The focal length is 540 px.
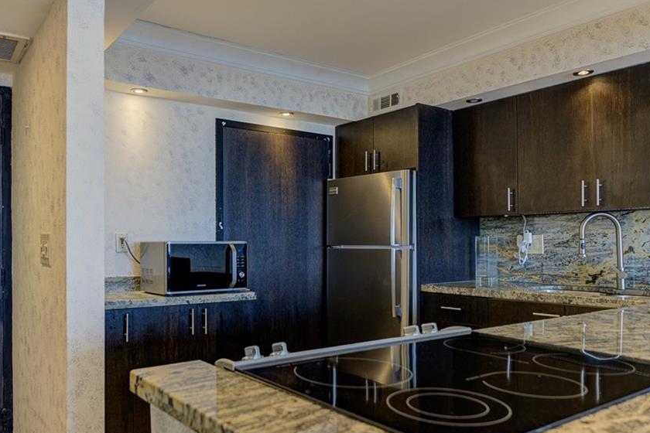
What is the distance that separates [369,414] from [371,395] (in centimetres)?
12

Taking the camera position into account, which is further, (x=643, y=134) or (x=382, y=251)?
(x=382, y=251)

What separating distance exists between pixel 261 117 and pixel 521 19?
70.0 inches

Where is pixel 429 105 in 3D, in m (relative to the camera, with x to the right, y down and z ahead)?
(0.71, -0.77, 3.92)

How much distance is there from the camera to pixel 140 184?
132 inches

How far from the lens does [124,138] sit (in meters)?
3.30

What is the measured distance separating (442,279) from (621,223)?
43.4 inches

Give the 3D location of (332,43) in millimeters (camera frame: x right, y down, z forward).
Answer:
(26, -1126, 3594)

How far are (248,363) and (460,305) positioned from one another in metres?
2.53

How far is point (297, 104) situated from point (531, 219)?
181 centimetres

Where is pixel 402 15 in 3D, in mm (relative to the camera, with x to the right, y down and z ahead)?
(428, -1155, 3230)

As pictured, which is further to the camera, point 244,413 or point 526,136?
point 526,136

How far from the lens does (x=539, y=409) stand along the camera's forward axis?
895 millimetres

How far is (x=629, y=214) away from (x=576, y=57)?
0.98 meters

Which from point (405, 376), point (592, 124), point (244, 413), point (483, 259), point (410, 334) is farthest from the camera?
point (483, 259)

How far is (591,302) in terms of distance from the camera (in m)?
2.94

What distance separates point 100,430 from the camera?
76.1 inches

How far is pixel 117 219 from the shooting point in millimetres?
3225

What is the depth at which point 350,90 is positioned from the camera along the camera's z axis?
431 centimetres

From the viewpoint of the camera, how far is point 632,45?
3016 millimetres

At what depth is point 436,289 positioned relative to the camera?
360 centimetres

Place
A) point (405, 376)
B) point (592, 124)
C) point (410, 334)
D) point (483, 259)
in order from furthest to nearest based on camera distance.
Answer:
point (483, 259) > point (592, 124) > point (410, 334) > point (405, 376)

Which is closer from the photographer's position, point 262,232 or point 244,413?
point 244,413
